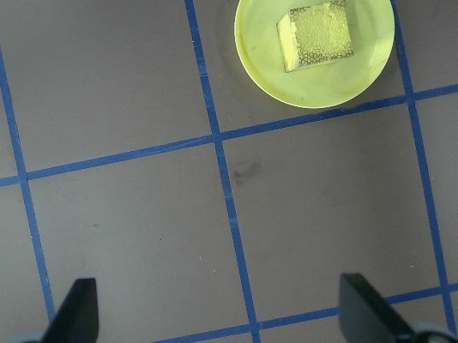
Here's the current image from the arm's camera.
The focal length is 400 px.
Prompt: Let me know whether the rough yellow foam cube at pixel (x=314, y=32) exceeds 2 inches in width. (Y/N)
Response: Y

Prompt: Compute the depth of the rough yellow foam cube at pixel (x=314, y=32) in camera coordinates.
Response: approx. 16.3 inches

